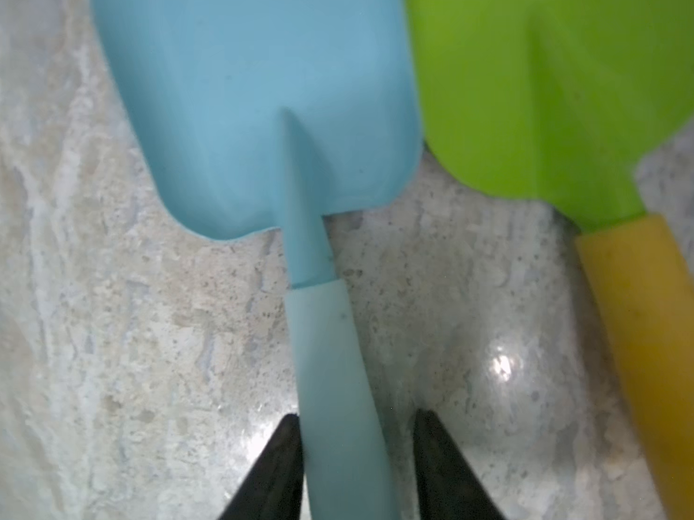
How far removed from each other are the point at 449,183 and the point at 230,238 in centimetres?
6.3

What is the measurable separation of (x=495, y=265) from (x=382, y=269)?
3.0 cm

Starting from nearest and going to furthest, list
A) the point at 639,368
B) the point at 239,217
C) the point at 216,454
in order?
1. the point at 639,368
2. the point at 239,217
3. the point at 216,454

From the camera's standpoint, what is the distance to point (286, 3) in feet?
0.257

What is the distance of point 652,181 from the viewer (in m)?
0.076

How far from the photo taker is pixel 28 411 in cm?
12.0

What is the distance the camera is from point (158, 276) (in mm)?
102

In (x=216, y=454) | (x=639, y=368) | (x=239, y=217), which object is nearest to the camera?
(x=639, y=368)

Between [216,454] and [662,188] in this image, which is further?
[216,454]

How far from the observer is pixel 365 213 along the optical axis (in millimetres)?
88

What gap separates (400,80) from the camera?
0.248 feet

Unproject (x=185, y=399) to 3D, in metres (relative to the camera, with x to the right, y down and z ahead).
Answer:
(-0.055, 0.044, 0.109)

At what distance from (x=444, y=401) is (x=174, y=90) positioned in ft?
0.365

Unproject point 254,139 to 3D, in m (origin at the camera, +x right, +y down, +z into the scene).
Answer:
(-0.025, -0.031, 0.085)

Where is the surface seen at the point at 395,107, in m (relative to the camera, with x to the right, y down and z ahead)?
(0.012, -0.035, 0.077)

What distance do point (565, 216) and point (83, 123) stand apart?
14.1cm

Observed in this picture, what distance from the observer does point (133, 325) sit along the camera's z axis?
0.107 metres

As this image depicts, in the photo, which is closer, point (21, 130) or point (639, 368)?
point (639, 368)

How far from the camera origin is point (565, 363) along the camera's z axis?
0.285ft

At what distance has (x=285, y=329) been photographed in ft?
0.323

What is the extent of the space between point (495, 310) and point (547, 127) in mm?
45

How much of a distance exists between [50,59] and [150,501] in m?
0.143

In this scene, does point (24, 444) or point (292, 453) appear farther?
point (24, 444)
